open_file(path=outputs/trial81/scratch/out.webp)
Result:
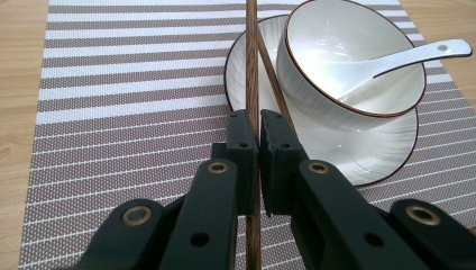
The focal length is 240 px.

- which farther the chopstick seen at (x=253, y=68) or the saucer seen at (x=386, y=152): The saucer.
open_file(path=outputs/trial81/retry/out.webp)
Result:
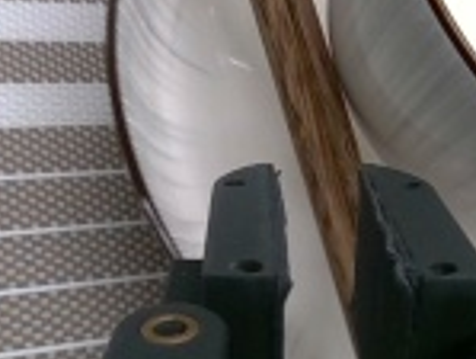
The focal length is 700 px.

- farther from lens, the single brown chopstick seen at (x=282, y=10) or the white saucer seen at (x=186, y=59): The white saucer.
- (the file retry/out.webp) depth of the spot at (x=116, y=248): 15 centimeters.
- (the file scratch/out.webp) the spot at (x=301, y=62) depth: 21 centimeters.
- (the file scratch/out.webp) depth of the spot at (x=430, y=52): 19 centimeters.
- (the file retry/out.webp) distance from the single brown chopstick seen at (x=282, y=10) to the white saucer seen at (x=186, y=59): 4 centimeters.
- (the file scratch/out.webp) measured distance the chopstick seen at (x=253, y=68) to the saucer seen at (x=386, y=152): 16 centimeters.
